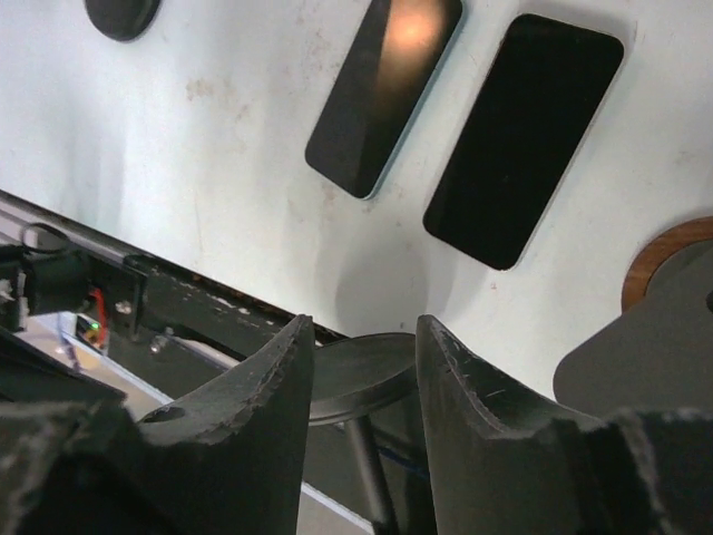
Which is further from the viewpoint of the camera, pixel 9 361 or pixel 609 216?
pixel 609 216

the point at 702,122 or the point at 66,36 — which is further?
the point at 66,36

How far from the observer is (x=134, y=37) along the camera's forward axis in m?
0.473

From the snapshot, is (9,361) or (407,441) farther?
(407,441)

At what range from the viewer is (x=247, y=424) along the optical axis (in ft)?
0.233

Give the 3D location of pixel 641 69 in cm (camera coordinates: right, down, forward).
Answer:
(15.7, -10.9, 25.9)

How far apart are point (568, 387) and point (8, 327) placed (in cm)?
47.5

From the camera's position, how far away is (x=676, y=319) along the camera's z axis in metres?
0.185

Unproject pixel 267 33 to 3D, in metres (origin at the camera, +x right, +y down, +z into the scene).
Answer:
(-0.072, -0.190, 0.391)

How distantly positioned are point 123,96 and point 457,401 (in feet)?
1.715

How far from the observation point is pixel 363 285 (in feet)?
1.181

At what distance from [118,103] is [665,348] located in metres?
0.523

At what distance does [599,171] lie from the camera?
27.3 centimetres

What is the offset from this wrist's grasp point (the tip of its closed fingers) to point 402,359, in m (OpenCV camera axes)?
(0.026, 0.038, 0.142)

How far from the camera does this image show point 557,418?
0.071 meters

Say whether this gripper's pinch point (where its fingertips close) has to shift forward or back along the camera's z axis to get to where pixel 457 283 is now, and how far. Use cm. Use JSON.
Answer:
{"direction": "forward", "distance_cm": 17.3}

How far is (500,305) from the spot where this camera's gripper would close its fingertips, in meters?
0.183

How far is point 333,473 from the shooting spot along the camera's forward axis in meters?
0.380

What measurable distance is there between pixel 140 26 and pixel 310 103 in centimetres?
21.9

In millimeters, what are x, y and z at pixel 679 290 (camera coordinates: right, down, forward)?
(128, 9, 187)

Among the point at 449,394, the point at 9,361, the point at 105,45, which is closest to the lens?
the point at 449,394

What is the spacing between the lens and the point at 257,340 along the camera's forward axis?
41.6cm

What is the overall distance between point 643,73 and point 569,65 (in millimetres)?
39

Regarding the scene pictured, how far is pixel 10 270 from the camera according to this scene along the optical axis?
436 millimetres

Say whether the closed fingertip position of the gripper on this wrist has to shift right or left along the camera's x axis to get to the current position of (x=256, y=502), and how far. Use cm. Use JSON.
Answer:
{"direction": "left", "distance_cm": 1.8}

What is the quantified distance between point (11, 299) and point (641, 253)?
0.506 meters

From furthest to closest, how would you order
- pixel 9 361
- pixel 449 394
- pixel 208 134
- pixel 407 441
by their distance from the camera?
pixel 208 134 → pixel 407 441 → pixel 9 361 → pixel 449 394
